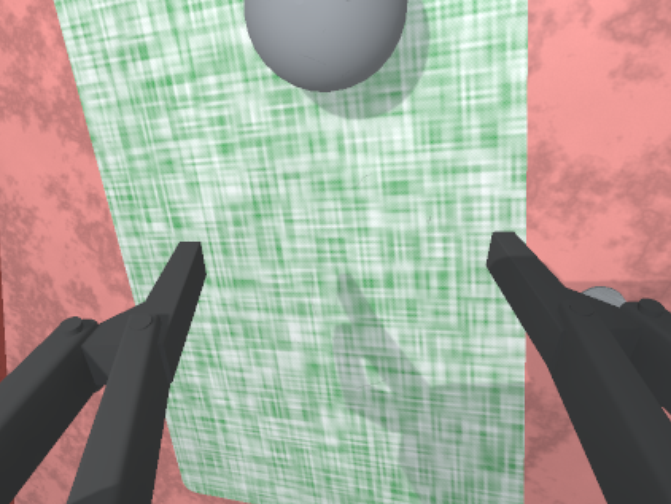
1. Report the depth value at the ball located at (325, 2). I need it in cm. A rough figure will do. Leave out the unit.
14
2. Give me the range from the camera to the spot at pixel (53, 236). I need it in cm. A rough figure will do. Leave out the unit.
31
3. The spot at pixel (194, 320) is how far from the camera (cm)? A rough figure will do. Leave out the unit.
30
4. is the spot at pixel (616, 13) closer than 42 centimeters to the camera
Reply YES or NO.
YES
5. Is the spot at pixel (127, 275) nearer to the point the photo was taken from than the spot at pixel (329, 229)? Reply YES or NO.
NO
